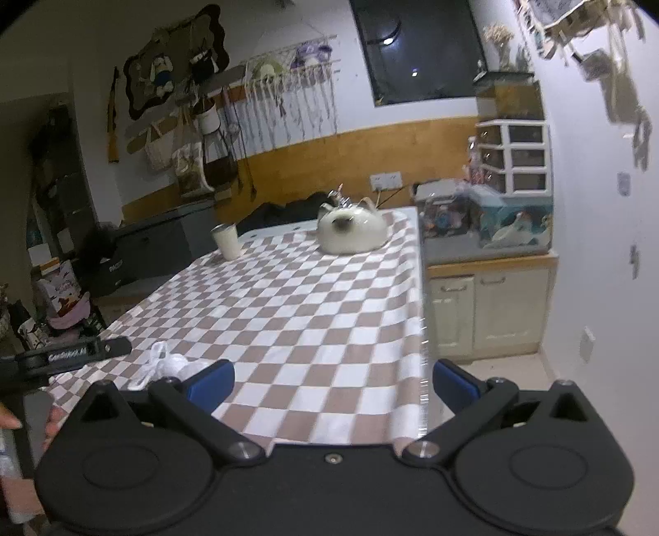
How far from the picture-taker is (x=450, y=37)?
1.20m

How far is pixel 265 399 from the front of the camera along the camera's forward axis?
1.106ft

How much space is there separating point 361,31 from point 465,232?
1250mm

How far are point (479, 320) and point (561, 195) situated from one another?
2.049 ft

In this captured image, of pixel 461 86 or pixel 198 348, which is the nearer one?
pixel 198 348

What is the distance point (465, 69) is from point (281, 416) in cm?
180.8

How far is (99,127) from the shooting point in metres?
1.68

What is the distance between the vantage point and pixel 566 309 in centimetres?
92.5

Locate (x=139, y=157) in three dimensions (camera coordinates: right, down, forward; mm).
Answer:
(-1488, -972, 1823)

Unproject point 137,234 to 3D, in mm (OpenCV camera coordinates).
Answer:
(-1278, -331, 1655)

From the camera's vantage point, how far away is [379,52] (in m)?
1.32

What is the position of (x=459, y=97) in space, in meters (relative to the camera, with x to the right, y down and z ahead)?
(0.663, -1.019, 1.334)

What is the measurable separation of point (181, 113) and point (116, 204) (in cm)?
99.8

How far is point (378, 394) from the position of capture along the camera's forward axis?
0.31 m

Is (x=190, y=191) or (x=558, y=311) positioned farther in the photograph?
(x=190, y=191)

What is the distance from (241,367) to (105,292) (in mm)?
2007

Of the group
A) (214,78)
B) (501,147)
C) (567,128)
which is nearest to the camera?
(567,128)

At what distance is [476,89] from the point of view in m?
1.04

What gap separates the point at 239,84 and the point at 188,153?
0.55 meters

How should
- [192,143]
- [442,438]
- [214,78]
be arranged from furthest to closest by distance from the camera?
1. [192,143]
2. [214,78]
3. [442,438]

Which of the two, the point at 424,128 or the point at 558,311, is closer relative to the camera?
the point at 558,311

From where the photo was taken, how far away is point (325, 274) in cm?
63.9

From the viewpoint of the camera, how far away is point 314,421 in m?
0.29
